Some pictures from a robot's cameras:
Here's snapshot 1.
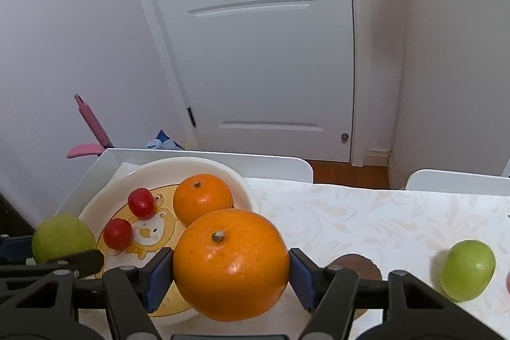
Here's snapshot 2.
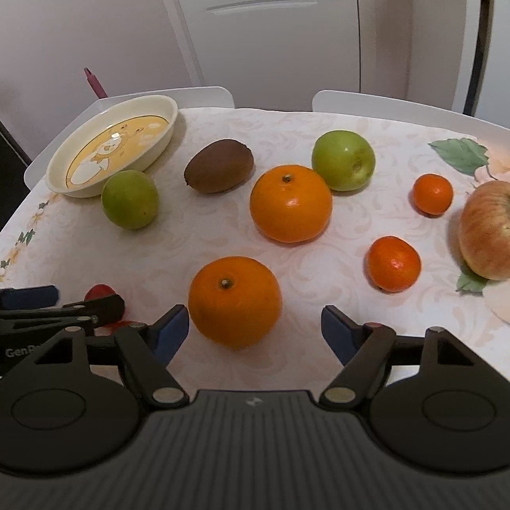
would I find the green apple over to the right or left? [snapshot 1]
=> left
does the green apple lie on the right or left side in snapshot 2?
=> right
